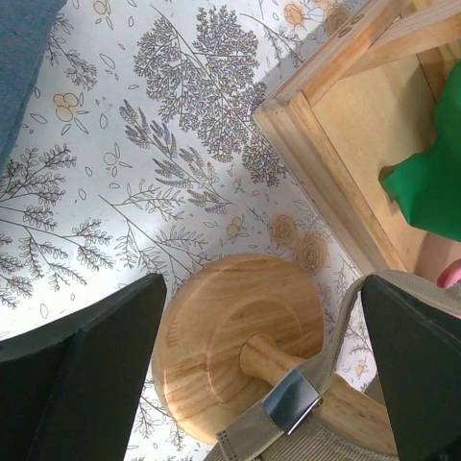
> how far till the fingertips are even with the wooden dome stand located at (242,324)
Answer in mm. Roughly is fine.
49
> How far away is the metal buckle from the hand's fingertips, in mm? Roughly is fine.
61
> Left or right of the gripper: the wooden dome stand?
left
